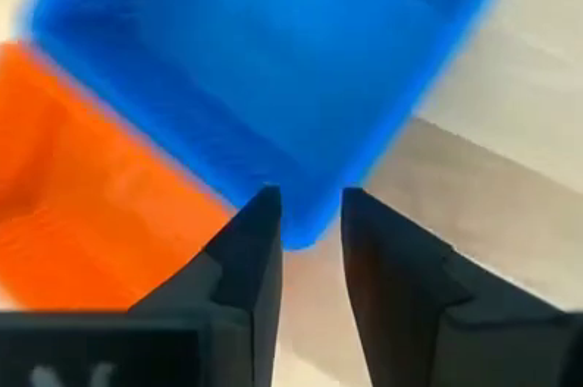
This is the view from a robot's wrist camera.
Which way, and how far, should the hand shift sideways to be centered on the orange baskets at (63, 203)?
left by 13 centimeters
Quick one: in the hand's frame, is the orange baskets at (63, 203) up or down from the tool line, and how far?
down by 8 centimeters
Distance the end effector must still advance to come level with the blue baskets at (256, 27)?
approximately 13 centimeters
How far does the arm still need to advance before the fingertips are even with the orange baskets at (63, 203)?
approximately 15 centimeters
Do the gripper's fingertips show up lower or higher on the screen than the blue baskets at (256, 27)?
lower
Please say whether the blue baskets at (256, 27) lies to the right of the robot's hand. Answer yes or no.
no
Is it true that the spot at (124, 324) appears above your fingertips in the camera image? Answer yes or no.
no
